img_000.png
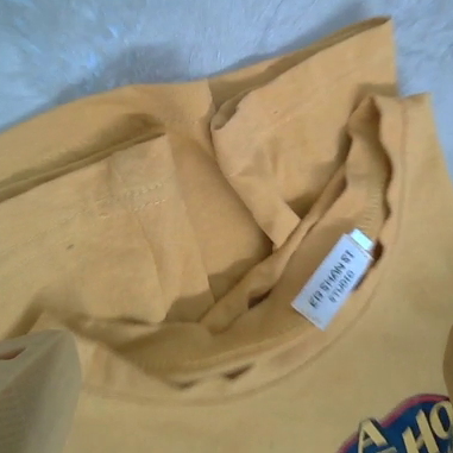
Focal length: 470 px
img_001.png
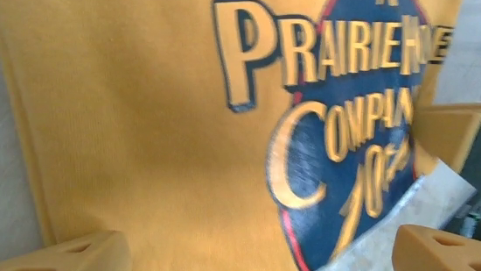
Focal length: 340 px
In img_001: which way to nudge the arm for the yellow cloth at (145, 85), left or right Left
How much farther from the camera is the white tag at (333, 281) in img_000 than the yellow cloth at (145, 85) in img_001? 0.105 m
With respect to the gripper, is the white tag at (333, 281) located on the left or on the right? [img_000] Right
